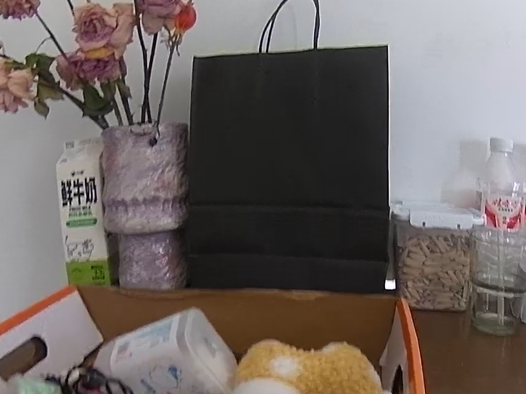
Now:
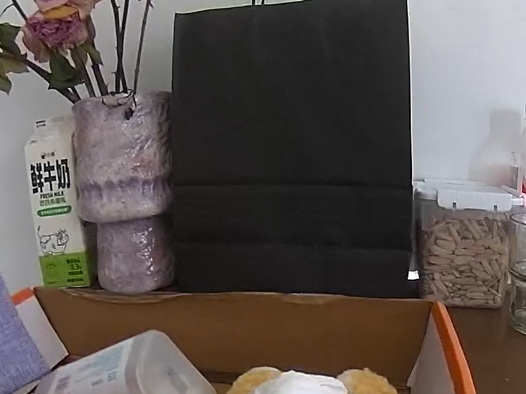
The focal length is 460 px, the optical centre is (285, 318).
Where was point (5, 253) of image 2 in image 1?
[32, 257]
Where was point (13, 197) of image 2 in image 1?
[40, 208]
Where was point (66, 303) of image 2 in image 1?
[104, 297]
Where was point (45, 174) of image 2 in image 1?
[74, 190]
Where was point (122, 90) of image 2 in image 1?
[147, 120]
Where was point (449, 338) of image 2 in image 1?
[406, 322]
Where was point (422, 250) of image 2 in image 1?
[398, 262]
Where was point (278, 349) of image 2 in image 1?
[278, 331]
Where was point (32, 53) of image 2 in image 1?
[65, 82]
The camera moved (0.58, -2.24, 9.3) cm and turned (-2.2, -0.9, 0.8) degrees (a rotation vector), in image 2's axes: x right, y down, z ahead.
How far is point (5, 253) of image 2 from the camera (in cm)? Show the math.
Same point in image 1: (32, 257)
Lens distortion: too large to triangulate
Depth ≈ 69.3 cm
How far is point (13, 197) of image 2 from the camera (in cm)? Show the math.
Same point in image 1: (40, 208)
Lens distortion: too large to triangulate
Depth ≈ 64.8 cm
